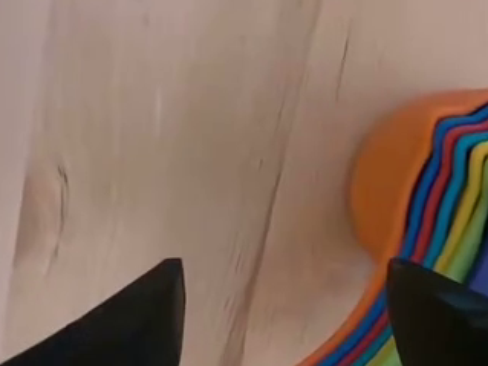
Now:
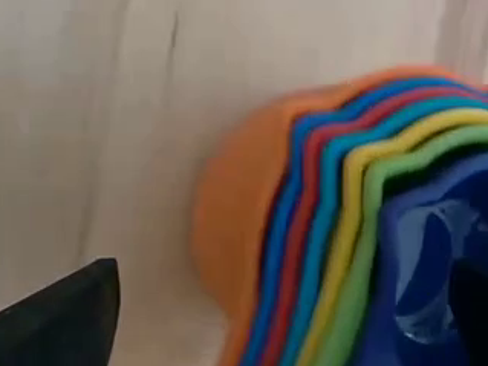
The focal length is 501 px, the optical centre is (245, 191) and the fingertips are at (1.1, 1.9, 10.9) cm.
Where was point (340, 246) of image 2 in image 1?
[463, 210]
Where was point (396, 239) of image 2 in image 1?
out of view
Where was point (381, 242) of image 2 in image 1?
out of view
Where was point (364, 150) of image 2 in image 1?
[486, 145]
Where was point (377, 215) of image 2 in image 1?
out of view
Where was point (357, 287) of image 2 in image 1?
[472, 240]
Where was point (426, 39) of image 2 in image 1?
out of view
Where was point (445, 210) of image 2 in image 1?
out of view
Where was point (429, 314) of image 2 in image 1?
out of view
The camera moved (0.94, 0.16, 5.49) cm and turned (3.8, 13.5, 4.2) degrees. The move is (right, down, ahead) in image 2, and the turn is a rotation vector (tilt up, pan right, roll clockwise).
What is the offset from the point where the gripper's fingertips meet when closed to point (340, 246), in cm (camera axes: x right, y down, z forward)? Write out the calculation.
Same point in image 1: (463, 210)
Lens distortion: small
Without the rotation = (463, 210) rotated by (-3.8, -13.5, -4.2) degrees = (336, 230)
Shift in y = 230 - 246 = -16 px
Pixels from centre = 230 - 191 = 39 px
Depth = (focal length × move down - pixels from centre × move ahead) / shift = (501 × 0.16 - 39 × 5.49) / (-16) = (80.16 - 214.11) / (-16) = -133.95 / (-16) = 8.4 cm
Right of the camera = (x - centre x) × depth / focal length = (340 - 245) × 8.4 / 501 = 1.6 cm
Down from the camera = (y - centre y) × depth / focal length = (246 - 191) × 8.4 / 501 = 0.9 cm
Offset = (right, down, depth) - fingertips = (1.6, 0.9, 8.4) - (1.1, 1.9, 10.9) = (0.5, -1.0, -2.5) cm
Would closing now pinch that exact spot? maybe
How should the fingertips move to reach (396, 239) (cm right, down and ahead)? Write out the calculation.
Same point in image 1: out of view, so can't triangulate
Estimated depth ≈ 9.1 cm
Right of the camera = (x - centre x) × depth / focal length = (396 - 245) × 9.1 / 501 = 2.7 cm
Down from the camera = (y - centre y) × depth / focal length = (239 - 191) × 9.1 / 501 = 0.9 cm
Offset = (right, down, depth) - fingertips = (2.7, 0.9, 9.1) - (1.1, 1.9, 10.9) = (1.6, -1.0, -1.8) cm
Would closing now pinch that exact spot? maybe
